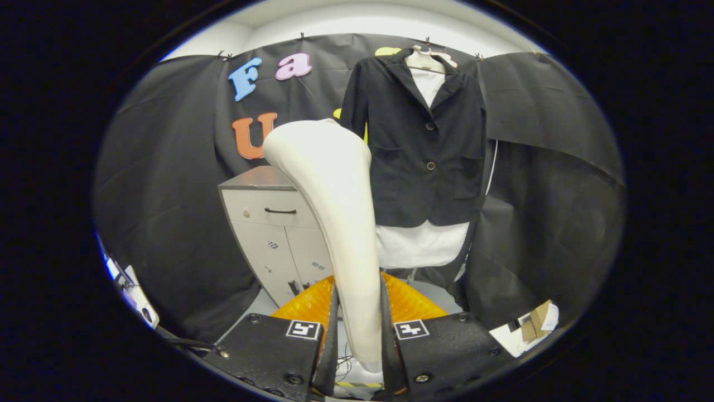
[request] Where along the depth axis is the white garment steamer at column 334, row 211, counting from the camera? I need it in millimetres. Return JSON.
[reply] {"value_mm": 118}
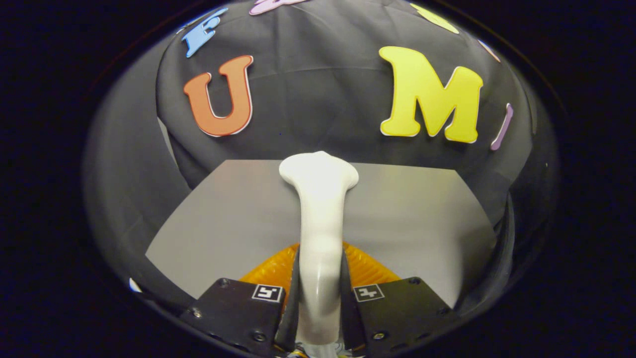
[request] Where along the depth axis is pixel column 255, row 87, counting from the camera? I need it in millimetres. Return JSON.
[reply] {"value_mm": 299}
